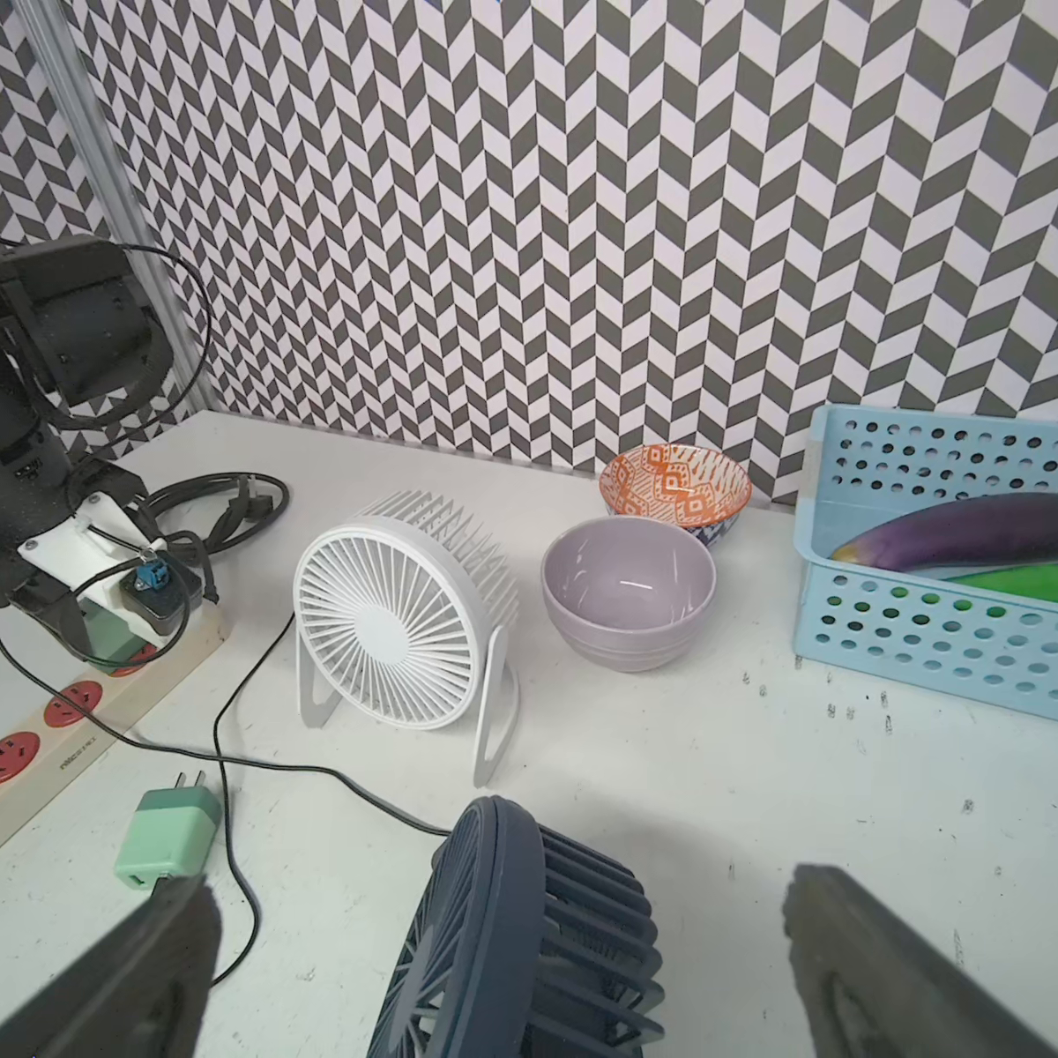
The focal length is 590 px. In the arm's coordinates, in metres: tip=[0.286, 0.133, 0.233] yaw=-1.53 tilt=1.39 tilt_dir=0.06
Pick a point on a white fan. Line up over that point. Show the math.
White fan: at (400, 585)
Spot straight below the gripper: below the image
Gap right in the image ~ -0.043 m
Gap up in the image ~ 0.195 m
Image right, in the arm's axes = (cos(yaw), sin(yaw)) = (cos(-1.53), sin(-1.53)) = (0.041, -0.999)
Image up, in the arm's axes = (-sin(yaw), cos(yaw)) = (0.999, 0.041)
Move = gap right * image right + gap up * image up = -0.043 * (0.041, -0.999) + 0.195 * (0.999, 0.041) = (0.193, 0.051) m
Goal = tip + move = (0.286, 0.133) + (0.193, 0.051) = (0.479, 0.184) m
Length of the move = sqrt(0.193**2 + 0.051**2) = 0.200 m
Already lined up (within 0.02 m)? 0.200 >= 0.02, so no
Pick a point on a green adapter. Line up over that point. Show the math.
Green adapter: at (177, 817)
Spot straight below the gripper: below the image
Gap right in the image ~ -0.185 m
Gap up in the image ~ 0.137 m
Image right, in the arm's axes = (cos(yaw), sin(yaw)) = (cos(-1.53), sin(-1.53)) = (0.041, -0.999)
Image up, in the arm's axes = (-sin(yaw), cos(yaw)) = (0.999, 0.041)
Move = gap right * image right + gap up * image up = -0.185 * (0.041, -0.999) + 0.137 * (0.999, 0.041) = (0.129, 0.190) m
Goal = tip + move = (0.286, 0.133) + (0.129, 0.190) = (0.415, 0.323) m
Length of the move = sqrt(0.129**2 + 0.190**2) = 0.230 m
Already lined up (within 0.02 m)? 0.230 >= 0.02, so no
